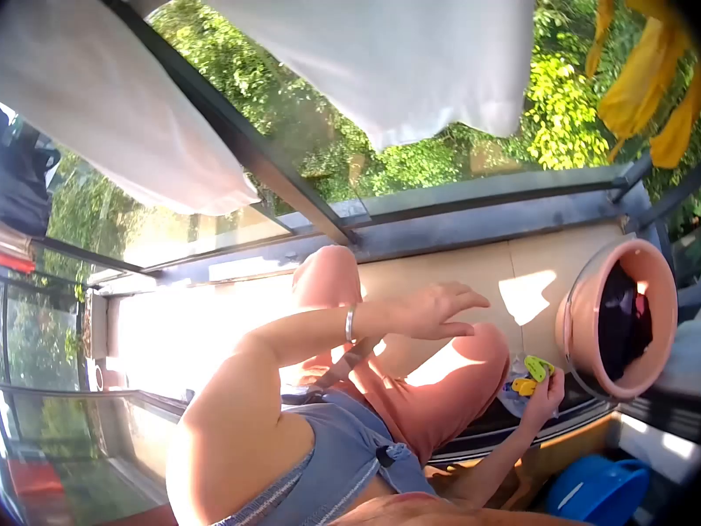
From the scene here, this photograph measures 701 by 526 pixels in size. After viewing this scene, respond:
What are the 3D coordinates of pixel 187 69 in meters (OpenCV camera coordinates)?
(-0.175, -0.212, 0.198)

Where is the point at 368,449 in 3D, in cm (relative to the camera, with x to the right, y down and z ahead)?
(2.2, 19.6, 23.6)

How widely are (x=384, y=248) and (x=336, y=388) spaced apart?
42.2cm

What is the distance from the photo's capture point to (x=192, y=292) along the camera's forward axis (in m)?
0.974

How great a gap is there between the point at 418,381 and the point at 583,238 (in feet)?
2.035

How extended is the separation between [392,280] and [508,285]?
0.351 metres

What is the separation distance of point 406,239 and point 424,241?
5.1cm

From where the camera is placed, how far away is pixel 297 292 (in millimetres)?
572

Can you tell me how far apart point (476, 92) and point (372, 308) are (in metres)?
0.274

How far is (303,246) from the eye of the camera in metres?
0.825

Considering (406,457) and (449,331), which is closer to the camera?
(406,457)

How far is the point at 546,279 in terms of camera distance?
0.622m

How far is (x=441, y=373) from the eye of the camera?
460mm

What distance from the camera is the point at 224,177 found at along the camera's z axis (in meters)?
0.325

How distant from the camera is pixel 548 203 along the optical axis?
592 millimetres

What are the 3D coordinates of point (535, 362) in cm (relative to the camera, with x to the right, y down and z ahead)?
(29.4, 15.8, 33.1)

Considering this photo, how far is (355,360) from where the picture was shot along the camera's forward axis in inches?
19.51

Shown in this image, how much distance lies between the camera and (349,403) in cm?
44.1

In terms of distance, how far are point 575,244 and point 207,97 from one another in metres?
0.888
